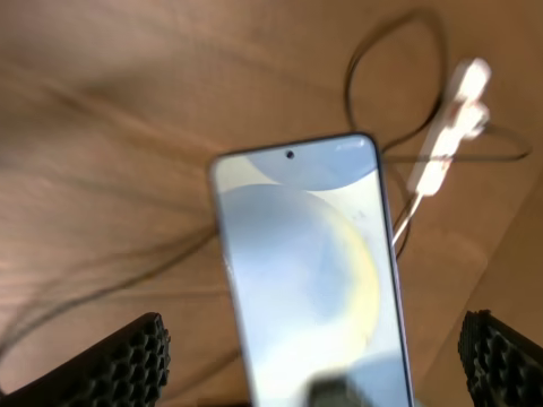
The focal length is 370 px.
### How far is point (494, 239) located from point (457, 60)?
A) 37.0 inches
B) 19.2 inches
B

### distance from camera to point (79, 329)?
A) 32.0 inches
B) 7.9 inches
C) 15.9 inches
C

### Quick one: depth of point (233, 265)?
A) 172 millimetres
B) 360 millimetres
A

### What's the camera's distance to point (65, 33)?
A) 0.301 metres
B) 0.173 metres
A

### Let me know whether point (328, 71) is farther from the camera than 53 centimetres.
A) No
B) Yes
A

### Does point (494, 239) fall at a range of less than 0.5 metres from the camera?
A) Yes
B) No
B

